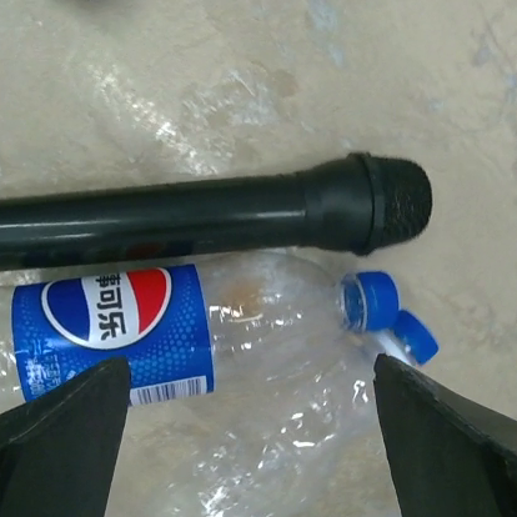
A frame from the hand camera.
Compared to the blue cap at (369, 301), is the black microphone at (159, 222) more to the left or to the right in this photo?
Left
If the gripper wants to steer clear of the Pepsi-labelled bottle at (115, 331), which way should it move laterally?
Right
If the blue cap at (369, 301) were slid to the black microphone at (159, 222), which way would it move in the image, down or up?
Up
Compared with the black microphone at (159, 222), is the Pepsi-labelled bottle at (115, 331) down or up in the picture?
Down
